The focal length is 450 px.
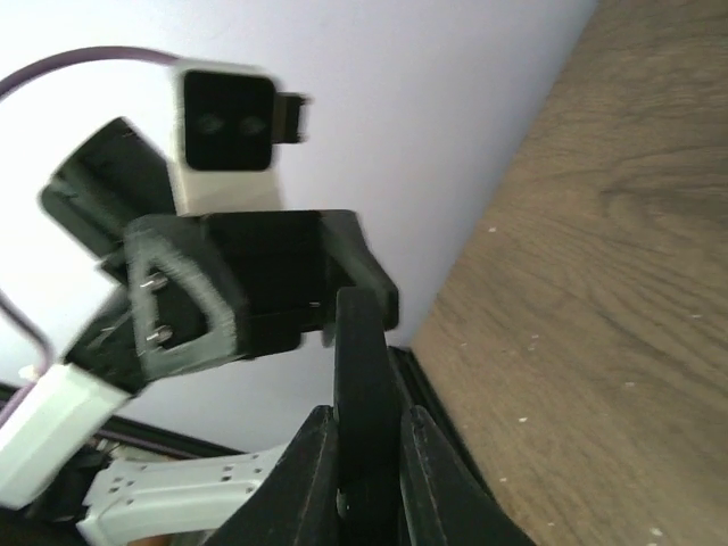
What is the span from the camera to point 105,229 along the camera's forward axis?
0.824 feet

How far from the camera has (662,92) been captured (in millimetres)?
396

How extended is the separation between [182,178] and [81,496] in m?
0.360

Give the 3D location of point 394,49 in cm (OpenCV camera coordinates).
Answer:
(4.4, -30.3, 59.8)

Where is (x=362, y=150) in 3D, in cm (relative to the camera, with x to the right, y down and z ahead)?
(0.1, -17.5, 63.5)

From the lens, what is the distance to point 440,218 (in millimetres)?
687

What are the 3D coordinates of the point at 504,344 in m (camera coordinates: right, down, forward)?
(0.149, 0.074, 0.463)

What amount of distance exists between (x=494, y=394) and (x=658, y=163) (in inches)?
10.07

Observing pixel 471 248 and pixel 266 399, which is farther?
pixel 266 399

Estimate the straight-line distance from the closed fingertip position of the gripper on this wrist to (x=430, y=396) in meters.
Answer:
0.484

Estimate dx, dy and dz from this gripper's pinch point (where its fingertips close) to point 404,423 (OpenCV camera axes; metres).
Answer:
(0.006, -0.007, -0.014)

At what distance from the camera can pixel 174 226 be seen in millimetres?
166

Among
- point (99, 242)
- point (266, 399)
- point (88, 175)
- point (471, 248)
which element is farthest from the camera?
point (266, 399)

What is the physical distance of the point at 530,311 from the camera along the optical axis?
17.53 inches

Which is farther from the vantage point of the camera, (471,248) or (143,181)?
(471,248)

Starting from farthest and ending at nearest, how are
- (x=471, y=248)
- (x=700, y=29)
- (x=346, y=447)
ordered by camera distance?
(x=471, y=248) → (x=700, y=29) → (x=346, y=447)

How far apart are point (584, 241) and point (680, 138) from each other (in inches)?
4.36

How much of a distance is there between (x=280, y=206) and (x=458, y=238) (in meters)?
0.521

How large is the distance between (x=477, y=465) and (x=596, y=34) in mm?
518

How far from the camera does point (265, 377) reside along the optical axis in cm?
72.6

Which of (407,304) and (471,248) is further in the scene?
(407,304)

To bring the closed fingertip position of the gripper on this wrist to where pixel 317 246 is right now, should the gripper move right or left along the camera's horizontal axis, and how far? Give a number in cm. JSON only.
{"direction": "left", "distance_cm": 2.2}

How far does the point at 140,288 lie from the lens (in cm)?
17.3

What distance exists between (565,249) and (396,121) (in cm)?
31.4

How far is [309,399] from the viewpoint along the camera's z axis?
756 mm

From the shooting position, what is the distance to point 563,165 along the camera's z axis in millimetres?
490

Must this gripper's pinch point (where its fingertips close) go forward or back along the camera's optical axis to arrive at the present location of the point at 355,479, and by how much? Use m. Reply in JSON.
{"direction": "back", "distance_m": 0.019}
